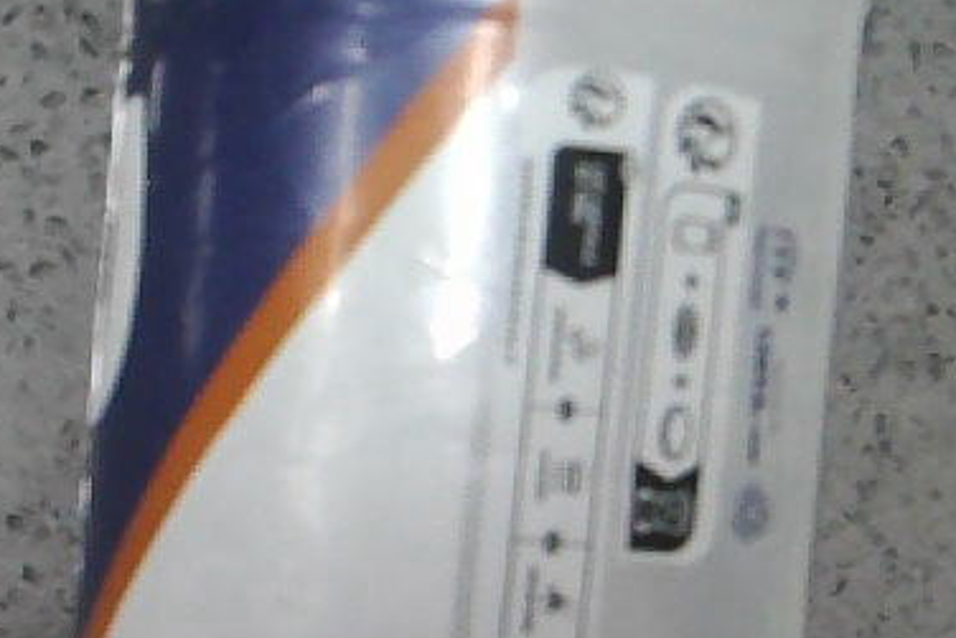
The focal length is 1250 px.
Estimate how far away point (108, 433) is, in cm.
10.7
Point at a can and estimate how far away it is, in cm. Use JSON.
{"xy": [479, 169], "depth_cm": 9.4}
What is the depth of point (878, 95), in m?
0.182
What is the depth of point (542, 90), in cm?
9.4
